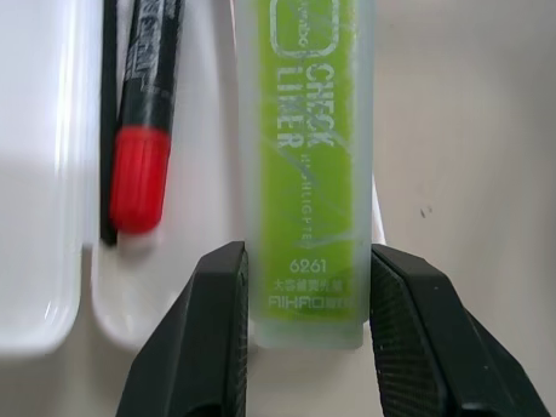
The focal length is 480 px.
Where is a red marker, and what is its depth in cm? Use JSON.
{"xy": [141, 163], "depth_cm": 15.1}
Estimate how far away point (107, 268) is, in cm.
14.9
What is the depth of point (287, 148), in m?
0.086
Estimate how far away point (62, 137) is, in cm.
15.3
